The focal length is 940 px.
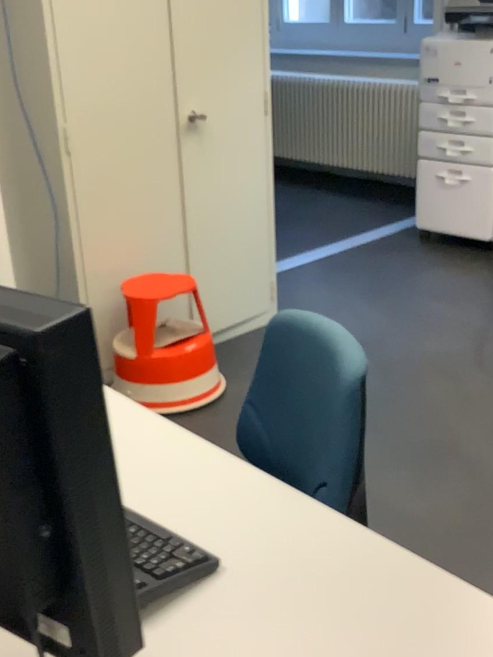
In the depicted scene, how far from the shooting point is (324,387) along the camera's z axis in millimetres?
1634

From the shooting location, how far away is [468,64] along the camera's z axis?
4.79 metres

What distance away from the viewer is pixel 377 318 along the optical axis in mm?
4120

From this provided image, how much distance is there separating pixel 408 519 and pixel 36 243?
181 cm

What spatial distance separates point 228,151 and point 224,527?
2.65 metres

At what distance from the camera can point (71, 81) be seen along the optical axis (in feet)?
10.7

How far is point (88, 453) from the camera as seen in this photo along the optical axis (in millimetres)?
800

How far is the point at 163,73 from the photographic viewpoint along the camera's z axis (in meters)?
3.48

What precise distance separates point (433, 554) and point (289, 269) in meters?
2.30

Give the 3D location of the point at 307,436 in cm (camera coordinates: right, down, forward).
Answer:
(11, 20, 172)

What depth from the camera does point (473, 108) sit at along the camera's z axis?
4.78m

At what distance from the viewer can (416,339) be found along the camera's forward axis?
3.88 m

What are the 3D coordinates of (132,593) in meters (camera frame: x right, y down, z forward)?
(-0.11, 0.26, 0.91)

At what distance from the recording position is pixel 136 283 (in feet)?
11.1

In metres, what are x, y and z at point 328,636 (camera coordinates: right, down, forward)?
(0.10, 0.38, 1.13)

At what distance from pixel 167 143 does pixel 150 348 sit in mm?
787
